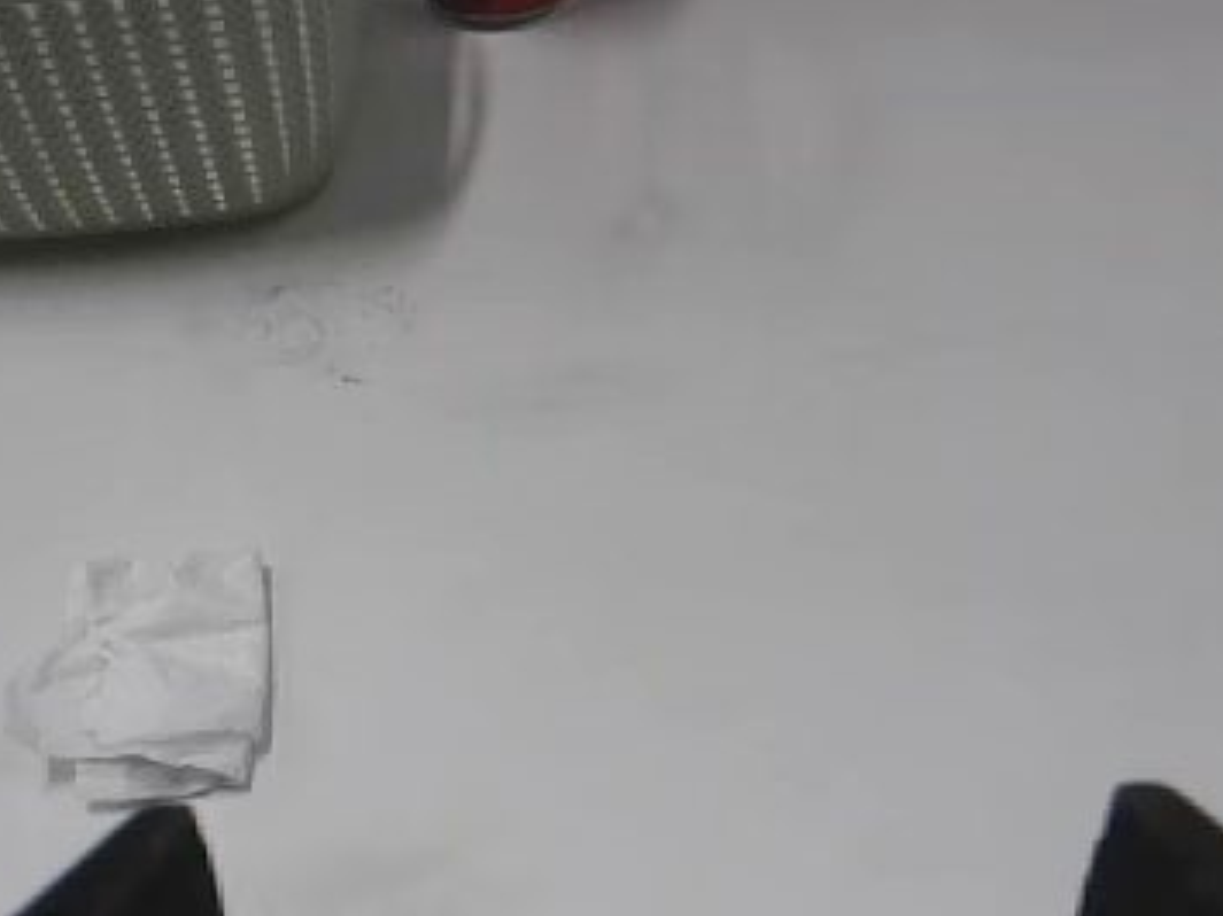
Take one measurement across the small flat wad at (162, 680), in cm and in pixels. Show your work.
Physical size ≈ 5.7 cm
Endpoints: (25, 680), (270, 680)
Size in the image = 270 - 25 = 245 px
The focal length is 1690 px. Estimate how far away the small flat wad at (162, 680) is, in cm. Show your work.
Depth = focal length * physical size / size in the image = 1690 * 5.7 / 245 = 39.3 cm
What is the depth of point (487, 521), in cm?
42.0
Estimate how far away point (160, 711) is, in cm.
37.6
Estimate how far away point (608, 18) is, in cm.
55.9
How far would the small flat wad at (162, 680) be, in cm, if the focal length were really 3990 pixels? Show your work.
Depth = focal length * physical size / size in the image = 3990 * 5.7 / 245 = 92.8 cm
